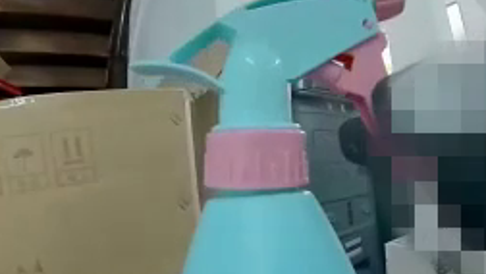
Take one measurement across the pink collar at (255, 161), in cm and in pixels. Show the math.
Actual size ≈ 1.6 cm
Opposite edges: (255, 129), (256, 190)
Size in the image = √((256 − 255)² + (190 − 129)²) = 61 px
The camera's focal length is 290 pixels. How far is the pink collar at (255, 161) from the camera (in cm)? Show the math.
Distance = focal length × actual size ÷ size in the image = 290 × 1.6 ÷ 61 = 7.6 cm
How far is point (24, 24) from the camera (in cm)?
140.8
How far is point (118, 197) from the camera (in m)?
0.36
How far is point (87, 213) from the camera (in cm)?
34.0
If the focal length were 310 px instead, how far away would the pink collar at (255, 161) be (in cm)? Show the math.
Distance = focal length × actual size ÷ size in the image = 310 × 1.6 ÷ 61 = 8.1 cm
